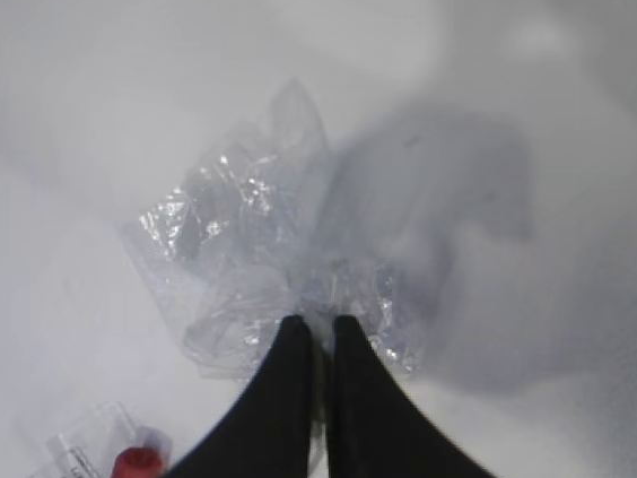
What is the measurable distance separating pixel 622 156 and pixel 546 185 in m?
0.02

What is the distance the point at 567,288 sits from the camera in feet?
0.43

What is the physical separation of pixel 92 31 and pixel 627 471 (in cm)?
17.8

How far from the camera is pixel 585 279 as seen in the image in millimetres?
130

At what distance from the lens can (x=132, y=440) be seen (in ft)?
0.53

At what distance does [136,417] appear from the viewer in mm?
162

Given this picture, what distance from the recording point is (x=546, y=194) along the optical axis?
0.13 metres

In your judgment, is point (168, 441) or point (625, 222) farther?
point (168, 441)

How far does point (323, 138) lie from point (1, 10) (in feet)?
0.34

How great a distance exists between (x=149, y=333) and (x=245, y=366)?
3.0 cm

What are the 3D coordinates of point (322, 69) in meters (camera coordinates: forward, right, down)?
(0.140, 0.001, -0.043)

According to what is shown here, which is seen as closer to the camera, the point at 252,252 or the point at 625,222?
the point at 625,222

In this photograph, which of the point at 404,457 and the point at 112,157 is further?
the point at 112,157

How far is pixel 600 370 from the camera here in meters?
0.13

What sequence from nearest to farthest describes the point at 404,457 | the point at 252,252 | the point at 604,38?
the point at 404,457 < the point at 604,38 < the point at 252,252

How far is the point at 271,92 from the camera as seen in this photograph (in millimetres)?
144

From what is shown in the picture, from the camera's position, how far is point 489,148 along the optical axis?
0.436 feet

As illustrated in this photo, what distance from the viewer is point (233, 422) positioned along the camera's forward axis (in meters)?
0.08

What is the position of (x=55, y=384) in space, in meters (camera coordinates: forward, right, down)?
(0.167, -0.077, 0.043)

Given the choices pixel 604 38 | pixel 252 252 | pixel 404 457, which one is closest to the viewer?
pixel 404 457

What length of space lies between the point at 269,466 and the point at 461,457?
0.079ft

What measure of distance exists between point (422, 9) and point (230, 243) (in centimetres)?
7.7

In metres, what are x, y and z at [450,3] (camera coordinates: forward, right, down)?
(0.132, 0.032, -0.057)
